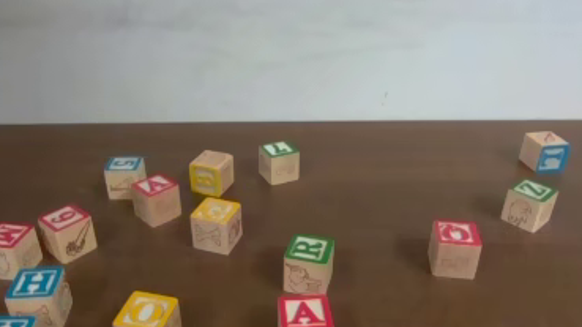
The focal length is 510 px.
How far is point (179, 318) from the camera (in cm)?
31.4
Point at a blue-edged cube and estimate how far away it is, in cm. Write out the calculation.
Location: (38, 297)
Edges: (5, 299), (71, 299)
Apparent size = 71 − 5 = 66 px
Physical size ≈ 3.9 cm
Depth = focal length × physical size ÷ apparent size = 510 × 3.9 ÷ 66 = 30.1 cm
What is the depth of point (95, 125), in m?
0.61
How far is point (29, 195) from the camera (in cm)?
47.5
